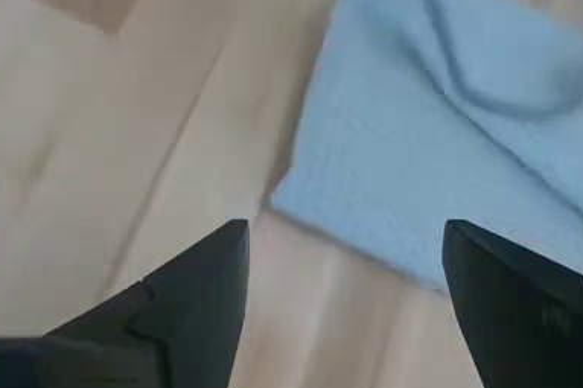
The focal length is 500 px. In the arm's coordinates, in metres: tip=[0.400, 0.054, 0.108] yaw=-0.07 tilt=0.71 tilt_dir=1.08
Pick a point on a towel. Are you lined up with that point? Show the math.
Towel: pixel (461, 127)
Where the gripper would land if lowered straight down: (237, 261)
Offset right in the picture ≈ 0.122 m
Offset up in the picture ≈ 0.075 m
Picture right, in the arm's axes = (cos(yaw), sin(yaw)) = (cos(-0.07), sin(-0.07)) = (0.998, -0.070)
Picture up, in the arm's axes = (-sin(yaw), cos(yaw)) = (0.070, 0.998)
Move = offset right × picture right + offset up × picture up = 0.122 × (0.998, -0.070) + 0.075 × (0.070, 0.998) = (0.127, 0.066) m
Target = tip + move = (0.400, 0.054) + (0.127, 0.066) = (0.527, 0.120) m
Length of the move = √(0.127² + 0.066²) = 0.143 m
Lined up (within 0.02 m)? 0.143 ≥ 0.02, so no
